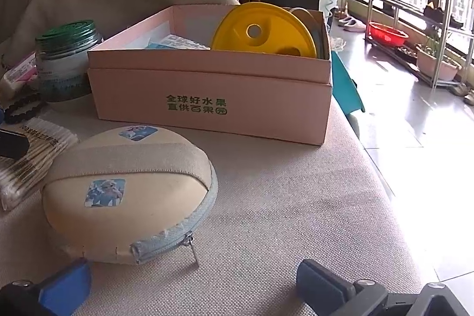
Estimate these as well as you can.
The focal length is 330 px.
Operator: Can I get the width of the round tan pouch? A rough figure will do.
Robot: around 3 inches
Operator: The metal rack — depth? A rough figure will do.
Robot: around 63 inches
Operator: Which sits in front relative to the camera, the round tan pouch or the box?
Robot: the round tan pouch
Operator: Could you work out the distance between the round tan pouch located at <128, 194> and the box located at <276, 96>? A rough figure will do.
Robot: around 5 inches
